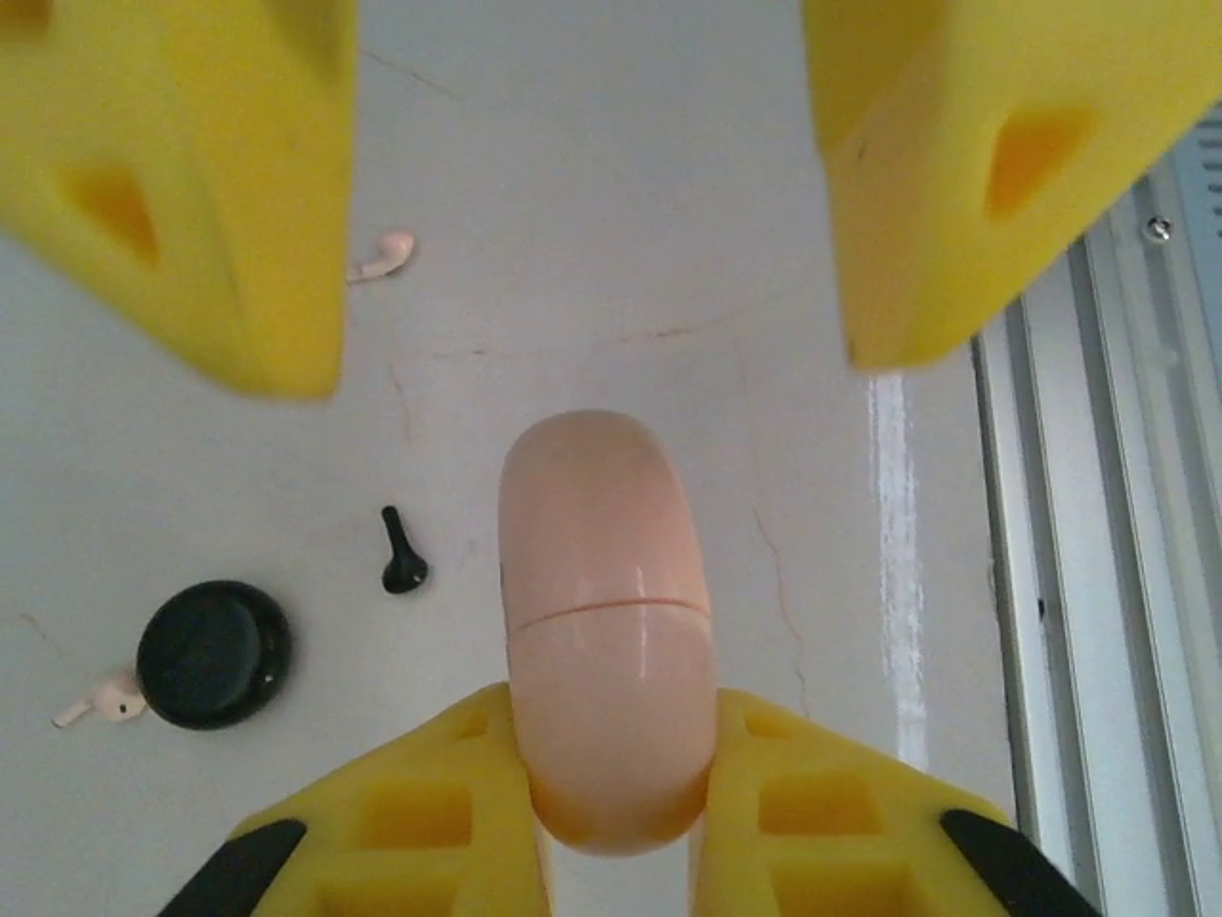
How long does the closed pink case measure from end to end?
I'd put the closed pink case at 4.2 centimetres.
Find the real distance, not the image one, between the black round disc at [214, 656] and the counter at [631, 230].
Approximately 22.1 centimetres.
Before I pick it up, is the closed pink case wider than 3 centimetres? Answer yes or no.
no
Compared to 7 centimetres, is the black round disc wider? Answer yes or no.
no
